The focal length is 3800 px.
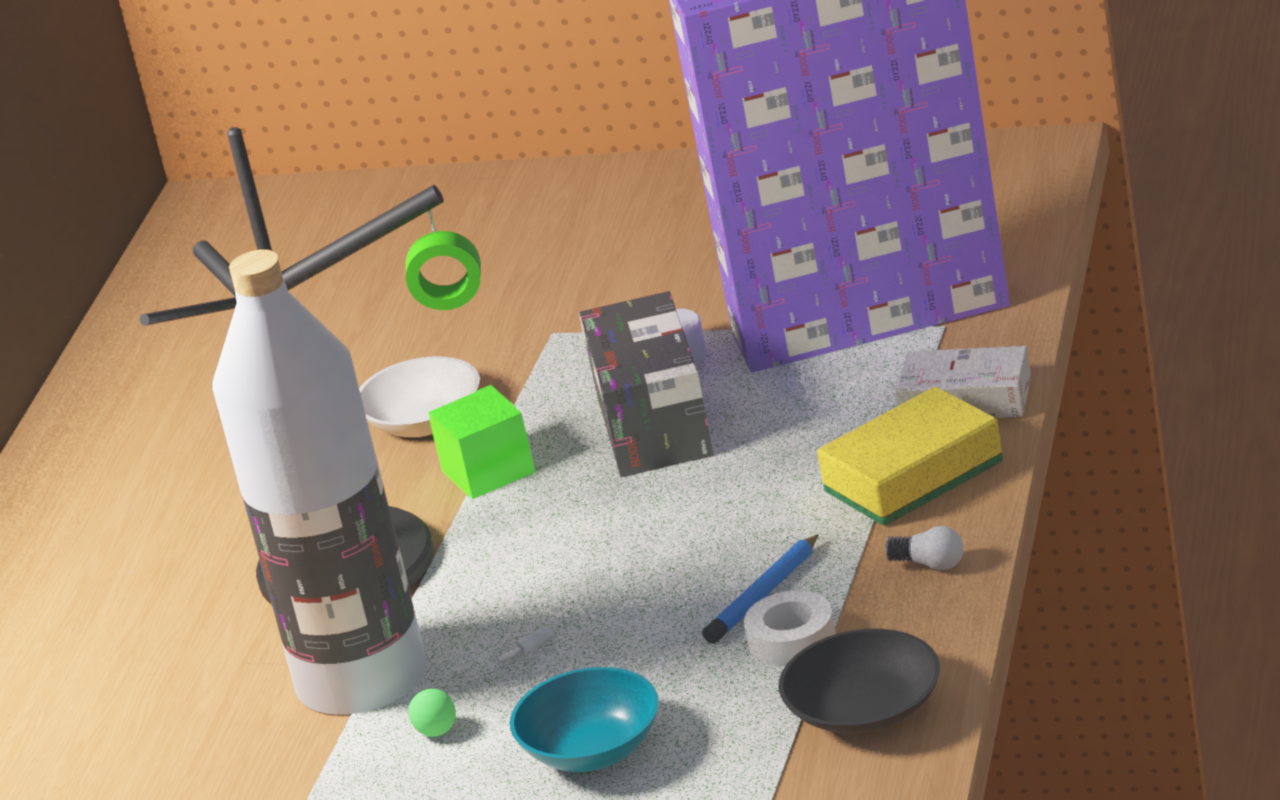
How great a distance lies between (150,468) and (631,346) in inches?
14.89

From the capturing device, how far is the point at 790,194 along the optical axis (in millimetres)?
2659

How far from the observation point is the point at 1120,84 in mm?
4513

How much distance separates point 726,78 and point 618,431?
25.3 cm

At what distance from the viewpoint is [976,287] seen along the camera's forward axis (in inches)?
107.30

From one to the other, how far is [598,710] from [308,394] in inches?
10.70

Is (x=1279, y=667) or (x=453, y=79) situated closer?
(x=453, y=79)

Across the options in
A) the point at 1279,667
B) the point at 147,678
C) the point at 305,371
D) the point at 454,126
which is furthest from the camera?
the point at 1279,667

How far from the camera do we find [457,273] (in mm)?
2932

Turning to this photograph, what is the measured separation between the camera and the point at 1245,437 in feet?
12.503

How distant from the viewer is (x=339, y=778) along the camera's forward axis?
2385 millimetres

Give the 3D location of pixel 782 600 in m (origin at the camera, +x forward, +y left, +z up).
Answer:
(2.434, -0.091, -0.128)

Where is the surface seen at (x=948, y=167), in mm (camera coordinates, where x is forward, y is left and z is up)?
(2674, -217, 163)

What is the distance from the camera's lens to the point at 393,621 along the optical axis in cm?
242.7

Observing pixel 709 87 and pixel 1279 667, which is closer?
pixel 709 87

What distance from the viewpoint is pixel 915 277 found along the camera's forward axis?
2.711m

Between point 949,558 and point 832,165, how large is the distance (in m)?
0.341
